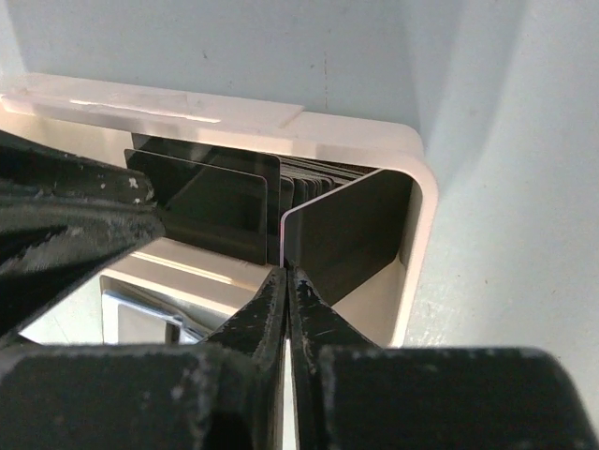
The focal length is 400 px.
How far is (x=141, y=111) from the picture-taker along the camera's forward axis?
0.181 meters

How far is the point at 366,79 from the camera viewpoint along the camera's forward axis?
186mm

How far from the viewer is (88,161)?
15.8 cm

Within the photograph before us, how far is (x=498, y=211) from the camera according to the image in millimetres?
195

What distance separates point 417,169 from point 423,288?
11.4cm

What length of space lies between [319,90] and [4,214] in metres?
0.141

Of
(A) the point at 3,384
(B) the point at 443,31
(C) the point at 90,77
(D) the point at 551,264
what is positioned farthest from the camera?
(C) the point at 90,77

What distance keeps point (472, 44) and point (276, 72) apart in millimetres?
89

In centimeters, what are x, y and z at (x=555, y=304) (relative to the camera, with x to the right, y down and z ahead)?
(13.1, 4.0, 20.7)

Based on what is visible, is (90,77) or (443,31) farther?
(90,77)

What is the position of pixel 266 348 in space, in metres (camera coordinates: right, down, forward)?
(-0.006, 0.023, 0.075)

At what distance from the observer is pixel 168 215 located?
0.731 feet

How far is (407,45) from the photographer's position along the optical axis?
0.174m

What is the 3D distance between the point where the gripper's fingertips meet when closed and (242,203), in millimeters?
67

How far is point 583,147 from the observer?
0.558ft

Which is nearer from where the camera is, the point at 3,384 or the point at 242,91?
the point at 3,384

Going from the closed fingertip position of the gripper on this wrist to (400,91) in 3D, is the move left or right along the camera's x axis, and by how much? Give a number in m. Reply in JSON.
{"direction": "right", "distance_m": 0.050}

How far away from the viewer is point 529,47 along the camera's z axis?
0.160 meters

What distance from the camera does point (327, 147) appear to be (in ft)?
0.465

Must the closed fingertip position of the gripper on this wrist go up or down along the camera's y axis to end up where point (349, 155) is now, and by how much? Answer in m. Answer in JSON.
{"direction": "up", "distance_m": 0.042}

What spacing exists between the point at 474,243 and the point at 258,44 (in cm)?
14.6

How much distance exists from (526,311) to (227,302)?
157 mm

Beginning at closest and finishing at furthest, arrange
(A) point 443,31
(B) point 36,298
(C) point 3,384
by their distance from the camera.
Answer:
(C) point 3,384
(B) point 36,298
(A) point 443,31

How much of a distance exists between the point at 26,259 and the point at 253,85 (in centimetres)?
13.1

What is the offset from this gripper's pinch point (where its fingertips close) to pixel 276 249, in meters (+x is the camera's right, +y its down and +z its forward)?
(-0.008, -0.005, 0.062)

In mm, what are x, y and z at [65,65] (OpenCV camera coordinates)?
(-144, -98, 241)

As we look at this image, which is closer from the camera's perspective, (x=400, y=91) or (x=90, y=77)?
(x=400, y=91)
